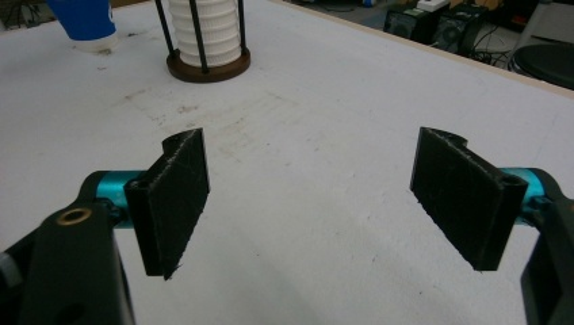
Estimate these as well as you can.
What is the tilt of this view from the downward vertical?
Approx. 46°
